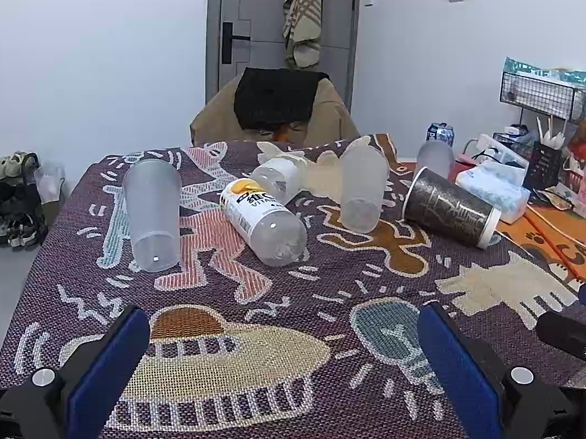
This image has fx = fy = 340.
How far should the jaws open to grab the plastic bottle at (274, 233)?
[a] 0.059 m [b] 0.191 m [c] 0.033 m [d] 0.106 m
[a]
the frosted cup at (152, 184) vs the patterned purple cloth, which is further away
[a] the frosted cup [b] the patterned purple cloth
[a]
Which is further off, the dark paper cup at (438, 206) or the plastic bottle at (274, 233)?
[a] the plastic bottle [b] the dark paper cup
[b]
